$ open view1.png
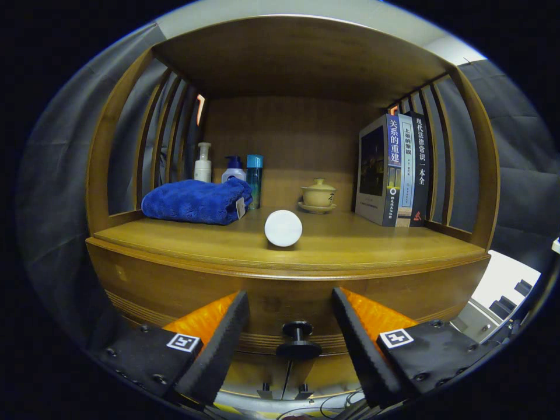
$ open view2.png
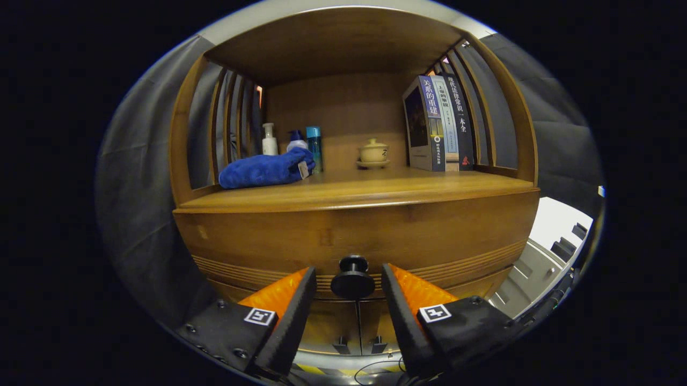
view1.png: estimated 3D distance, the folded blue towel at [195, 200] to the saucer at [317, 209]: 0.283 metres.
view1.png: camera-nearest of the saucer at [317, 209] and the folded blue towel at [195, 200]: The folded blue towel.
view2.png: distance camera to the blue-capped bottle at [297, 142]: 0.545 metres.
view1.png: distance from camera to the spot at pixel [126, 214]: 0.269 metres.
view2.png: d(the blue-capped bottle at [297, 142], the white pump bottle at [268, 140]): 0.116 metres.
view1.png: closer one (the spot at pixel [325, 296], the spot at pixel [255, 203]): The spot at pixel [325, 296].
